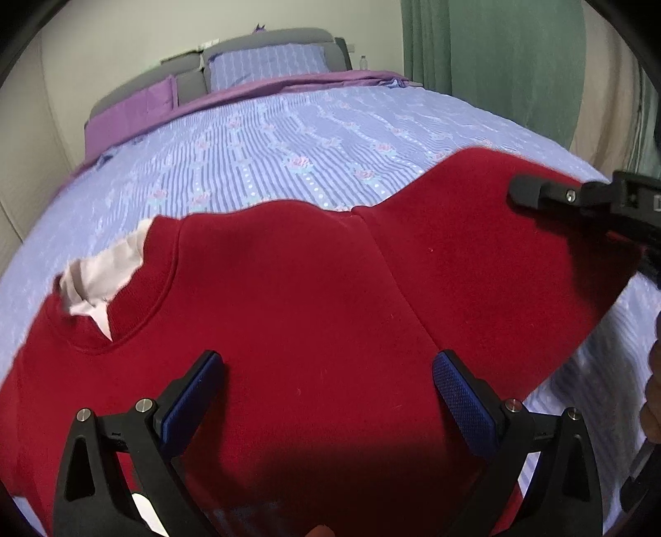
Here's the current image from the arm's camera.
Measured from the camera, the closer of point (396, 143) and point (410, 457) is point (410, 457).
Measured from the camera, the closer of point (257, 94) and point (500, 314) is point (500, 314).
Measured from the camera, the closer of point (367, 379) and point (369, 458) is point (369, 458).
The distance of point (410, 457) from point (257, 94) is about 35.3 in.
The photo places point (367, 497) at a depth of 2.8 in.
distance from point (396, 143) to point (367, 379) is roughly 10.5 in
